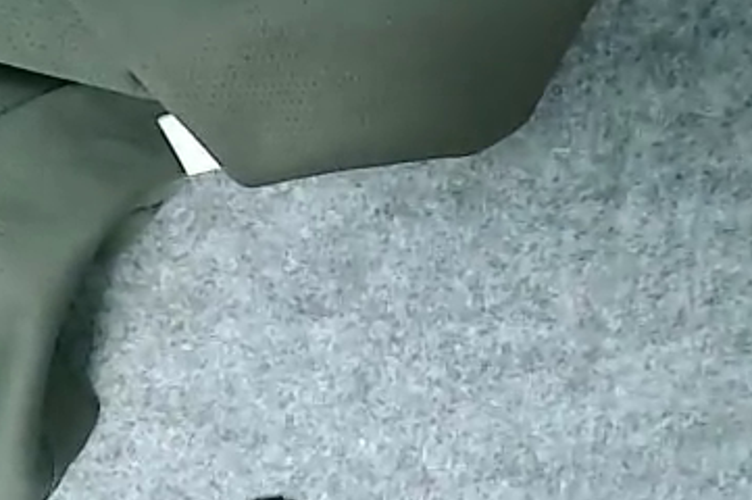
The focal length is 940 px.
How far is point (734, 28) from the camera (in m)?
0.188
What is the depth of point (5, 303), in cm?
17.6
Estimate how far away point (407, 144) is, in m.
0.182
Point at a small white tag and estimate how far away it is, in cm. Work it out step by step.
Pixel: (198, 163)
Edge pixels: (159, 119), (206, 172)
Apparent span = sqrt((206 - 159)^2 + (172 - 119)^2) = 71 px
True span: about 1.3 cm
Distance = focal length * true span / apparent span = 940 * 1.3 / 71 = 17.2 cm
